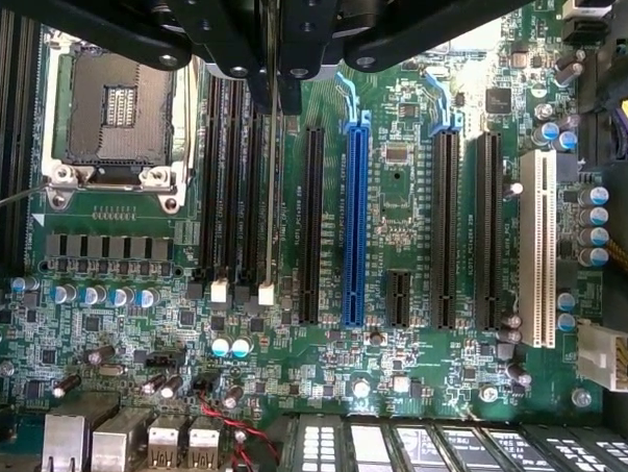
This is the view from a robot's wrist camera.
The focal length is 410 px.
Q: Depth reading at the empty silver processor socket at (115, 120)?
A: 19.6 cm
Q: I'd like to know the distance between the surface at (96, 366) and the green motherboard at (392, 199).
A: 16.2 cm
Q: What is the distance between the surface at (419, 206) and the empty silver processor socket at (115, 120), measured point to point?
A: 15.3 cm
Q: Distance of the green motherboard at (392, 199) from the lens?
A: 19.5 cm
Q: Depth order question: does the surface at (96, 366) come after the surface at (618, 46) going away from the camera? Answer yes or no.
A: Yes
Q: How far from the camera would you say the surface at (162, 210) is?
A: 19.6 cm
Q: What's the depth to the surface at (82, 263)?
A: 19.5 cm
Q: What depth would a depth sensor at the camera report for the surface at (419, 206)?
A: 19.4 cm
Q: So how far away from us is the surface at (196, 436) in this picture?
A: 17.8 cm
